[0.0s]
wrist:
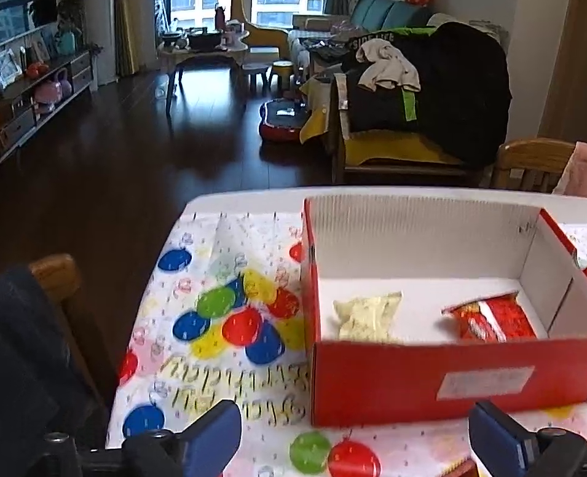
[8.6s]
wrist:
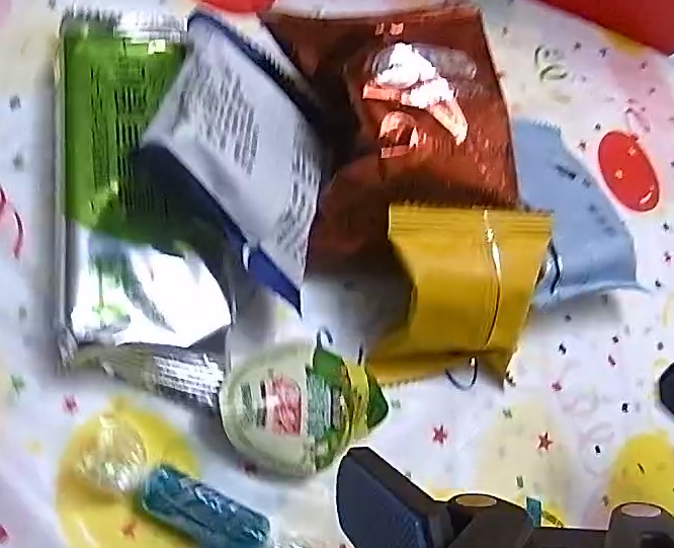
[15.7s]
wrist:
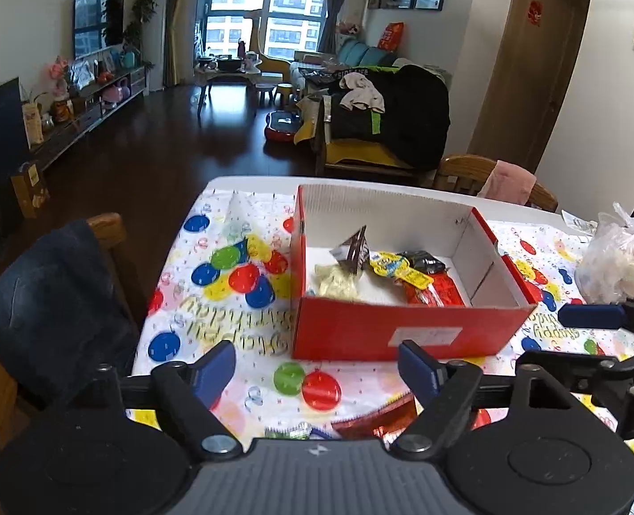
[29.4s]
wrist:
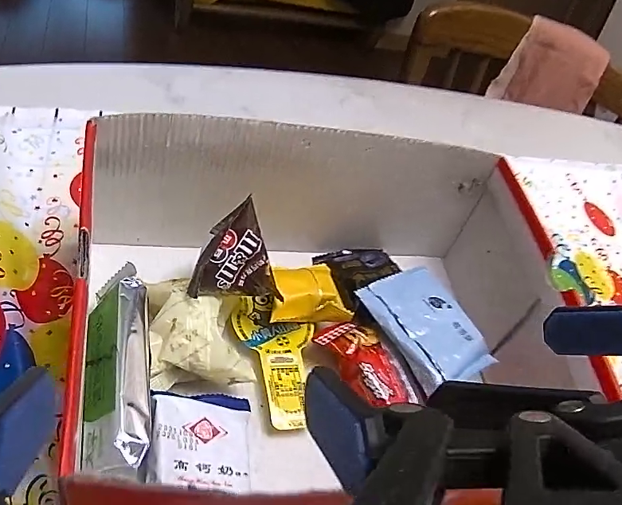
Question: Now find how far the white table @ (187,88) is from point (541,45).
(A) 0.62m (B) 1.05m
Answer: A

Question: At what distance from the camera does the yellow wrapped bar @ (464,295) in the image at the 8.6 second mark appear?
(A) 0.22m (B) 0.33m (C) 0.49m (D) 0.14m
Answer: A

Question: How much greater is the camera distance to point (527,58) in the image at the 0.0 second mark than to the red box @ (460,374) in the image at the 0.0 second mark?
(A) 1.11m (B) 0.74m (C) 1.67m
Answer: C

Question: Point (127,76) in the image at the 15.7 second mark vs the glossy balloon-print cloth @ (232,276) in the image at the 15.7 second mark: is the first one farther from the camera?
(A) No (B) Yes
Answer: B

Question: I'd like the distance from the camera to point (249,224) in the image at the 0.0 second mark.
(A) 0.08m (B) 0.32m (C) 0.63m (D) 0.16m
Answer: C

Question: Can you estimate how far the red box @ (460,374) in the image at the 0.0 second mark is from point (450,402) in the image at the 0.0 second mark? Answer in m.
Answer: 0.04m

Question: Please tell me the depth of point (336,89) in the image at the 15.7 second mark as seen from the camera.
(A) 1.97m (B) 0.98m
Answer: A

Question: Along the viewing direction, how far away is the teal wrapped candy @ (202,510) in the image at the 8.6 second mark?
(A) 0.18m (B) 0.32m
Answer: A

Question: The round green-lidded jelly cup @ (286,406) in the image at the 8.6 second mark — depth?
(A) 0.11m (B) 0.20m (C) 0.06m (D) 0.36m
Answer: B

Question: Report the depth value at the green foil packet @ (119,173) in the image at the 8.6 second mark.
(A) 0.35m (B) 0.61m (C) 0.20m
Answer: C

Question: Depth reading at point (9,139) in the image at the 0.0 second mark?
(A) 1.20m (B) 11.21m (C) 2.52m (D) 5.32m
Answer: C

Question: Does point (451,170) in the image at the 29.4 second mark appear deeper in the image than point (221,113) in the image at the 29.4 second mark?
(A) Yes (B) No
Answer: B

